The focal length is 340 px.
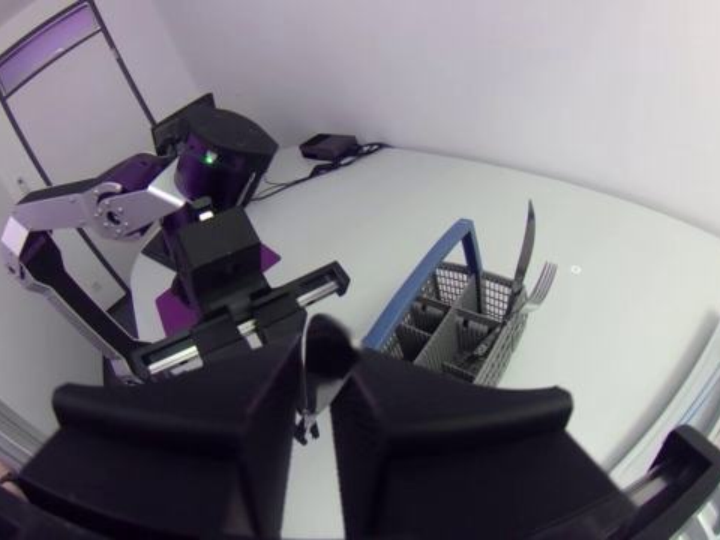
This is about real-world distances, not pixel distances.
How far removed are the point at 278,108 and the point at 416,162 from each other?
3.120 ft

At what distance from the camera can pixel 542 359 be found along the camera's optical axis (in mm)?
429

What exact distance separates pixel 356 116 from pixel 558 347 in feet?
3.437

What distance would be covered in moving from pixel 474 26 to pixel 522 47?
0.125 meters

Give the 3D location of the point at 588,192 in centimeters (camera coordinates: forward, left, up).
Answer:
(63.7, -52.8, 16.4)

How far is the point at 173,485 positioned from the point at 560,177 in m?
0.893

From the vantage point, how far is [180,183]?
211 millimetres

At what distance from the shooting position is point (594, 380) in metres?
0.370

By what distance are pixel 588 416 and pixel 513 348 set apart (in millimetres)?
150

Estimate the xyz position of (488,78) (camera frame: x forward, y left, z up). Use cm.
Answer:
(68.5, -32.2, 44.8)

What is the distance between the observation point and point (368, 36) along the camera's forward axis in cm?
84.6

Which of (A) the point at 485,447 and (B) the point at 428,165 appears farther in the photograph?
(B) the point at 428,165

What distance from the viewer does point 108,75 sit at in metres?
1.783

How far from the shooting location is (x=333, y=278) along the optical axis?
251 mm

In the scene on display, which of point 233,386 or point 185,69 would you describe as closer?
point 233,386

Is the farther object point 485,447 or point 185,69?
point 185,69

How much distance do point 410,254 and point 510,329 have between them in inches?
13.37

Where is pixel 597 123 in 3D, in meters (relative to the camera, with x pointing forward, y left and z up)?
(0.546, -0.518, 0.295)

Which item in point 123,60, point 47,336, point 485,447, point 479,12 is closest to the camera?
point 485,447

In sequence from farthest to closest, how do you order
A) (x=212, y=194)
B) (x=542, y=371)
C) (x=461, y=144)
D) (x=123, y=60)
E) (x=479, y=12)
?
(x=123, y=60)
(x=461, y=144)
(x=479, y=12)
(x=542, y=371)
(x=212, y=194)

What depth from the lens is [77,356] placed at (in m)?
1.623

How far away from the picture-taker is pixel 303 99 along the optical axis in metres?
1.344

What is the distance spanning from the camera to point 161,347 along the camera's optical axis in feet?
0.624
